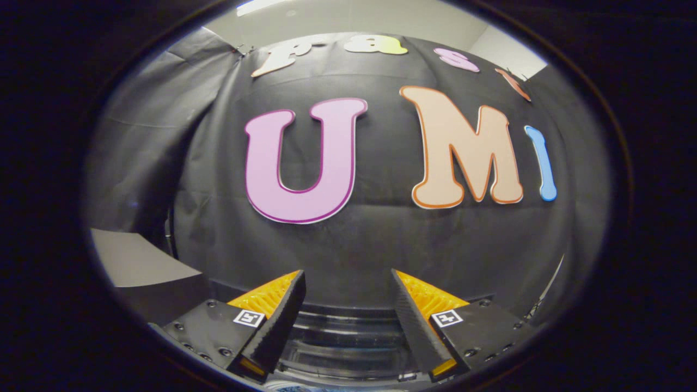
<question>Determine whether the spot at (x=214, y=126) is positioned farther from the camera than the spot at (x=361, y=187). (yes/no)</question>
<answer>yes</answer>
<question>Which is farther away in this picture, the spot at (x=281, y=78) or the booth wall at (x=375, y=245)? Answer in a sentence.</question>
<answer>Of the spot at (x=281, y=78) and the booth wall at (x=375, y=245), the more remote from the camera is the spot at (x=281, y=78).</answer>
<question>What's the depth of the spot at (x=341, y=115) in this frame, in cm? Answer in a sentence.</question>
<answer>The spot at (x=341, y=115) is at a depth of 31.6 cm.</answer>
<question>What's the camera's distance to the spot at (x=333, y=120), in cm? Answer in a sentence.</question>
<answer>The depth of the spot at (x=333, y=120) is 31.8 cm.</answer>
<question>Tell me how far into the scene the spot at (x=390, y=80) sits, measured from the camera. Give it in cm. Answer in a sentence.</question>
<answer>Looking through the camera, the spot at (x=390, y=80) is about 31.8 cm away.</answer>
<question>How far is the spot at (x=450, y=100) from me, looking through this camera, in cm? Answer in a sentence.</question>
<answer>Along the camera's viewing axis, the spot at (x=450, y=100) is 28.7 cm out.</answer>
